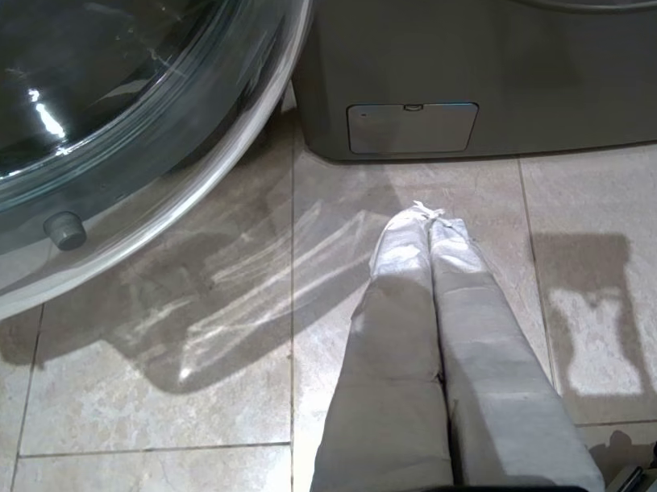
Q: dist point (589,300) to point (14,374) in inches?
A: 29.6 in
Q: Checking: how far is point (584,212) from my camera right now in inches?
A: 28.1 in
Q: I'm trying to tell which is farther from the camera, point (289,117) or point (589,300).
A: Point (289,117)
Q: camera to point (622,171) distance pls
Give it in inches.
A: 28.8 in
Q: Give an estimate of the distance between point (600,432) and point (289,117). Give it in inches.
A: 24.0 in
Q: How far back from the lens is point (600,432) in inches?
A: 24.0 in
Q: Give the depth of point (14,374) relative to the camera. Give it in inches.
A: 27.4 in
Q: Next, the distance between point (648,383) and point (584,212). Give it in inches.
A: 9.6 in
